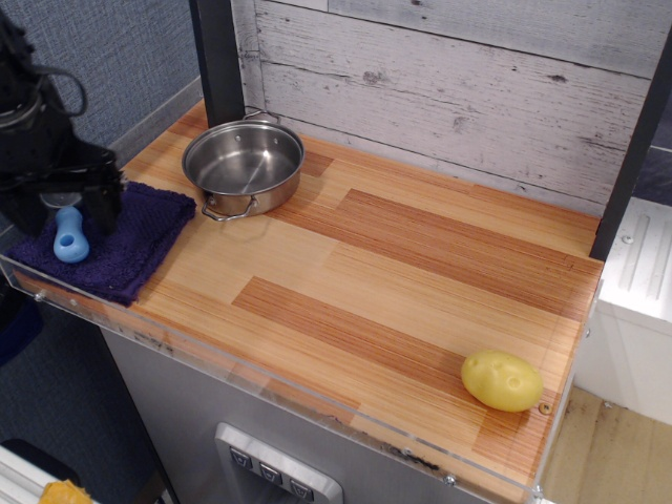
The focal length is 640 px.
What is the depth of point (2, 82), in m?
0.356
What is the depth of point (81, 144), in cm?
41.7
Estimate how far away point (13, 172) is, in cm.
40.7
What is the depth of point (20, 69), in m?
0.366
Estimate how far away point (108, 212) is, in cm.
43.1
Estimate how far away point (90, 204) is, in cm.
42.3
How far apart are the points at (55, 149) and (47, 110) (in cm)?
2.4
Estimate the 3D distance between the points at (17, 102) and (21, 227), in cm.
11.1
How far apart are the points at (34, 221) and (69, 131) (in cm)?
7.4
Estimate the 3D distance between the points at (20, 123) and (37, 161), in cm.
3.3
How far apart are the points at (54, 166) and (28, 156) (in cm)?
1.6
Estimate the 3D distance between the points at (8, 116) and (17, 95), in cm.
1.4
